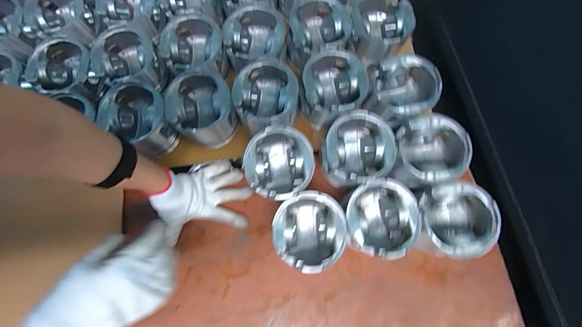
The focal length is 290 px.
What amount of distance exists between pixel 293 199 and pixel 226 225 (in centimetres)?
15.6

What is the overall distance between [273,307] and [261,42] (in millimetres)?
491

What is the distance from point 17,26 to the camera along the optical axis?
521mm

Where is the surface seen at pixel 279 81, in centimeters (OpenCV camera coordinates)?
(-2.3, -15.0, 52.5)

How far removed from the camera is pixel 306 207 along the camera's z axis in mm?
480

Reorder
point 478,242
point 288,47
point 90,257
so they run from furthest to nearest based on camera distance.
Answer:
point 288,47 > point 478,242 > point 90,257

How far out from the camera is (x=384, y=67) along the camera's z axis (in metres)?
0.500

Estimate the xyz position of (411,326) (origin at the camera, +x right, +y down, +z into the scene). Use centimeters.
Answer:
(20.0, 27.2, 49.4)

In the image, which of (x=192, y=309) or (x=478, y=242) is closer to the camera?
(x=478, y=242)

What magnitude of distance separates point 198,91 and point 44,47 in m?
0.272

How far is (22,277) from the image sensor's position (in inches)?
19.82

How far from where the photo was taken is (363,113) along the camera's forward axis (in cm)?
46.5

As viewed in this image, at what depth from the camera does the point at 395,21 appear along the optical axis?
1.771ft

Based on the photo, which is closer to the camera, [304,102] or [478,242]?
[478,242]

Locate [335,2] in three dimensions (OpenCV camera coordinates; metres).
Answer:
(0.079, -0.290, 0.525)

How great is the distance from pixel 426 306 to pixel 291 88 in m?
0.435

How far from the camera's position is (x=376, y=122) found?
18.28 inches

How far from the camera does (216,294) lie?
1.615ft

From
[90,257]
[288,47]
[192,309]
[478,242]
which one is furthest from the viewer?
[288,47]

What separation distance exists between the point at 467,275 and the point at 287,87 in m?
0.448

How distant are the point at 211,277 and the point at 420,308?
362 millimetres

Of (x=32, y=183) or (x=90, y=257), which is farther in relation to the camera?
(x=32, y=183)

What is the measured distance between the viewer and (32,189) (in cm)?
56.7
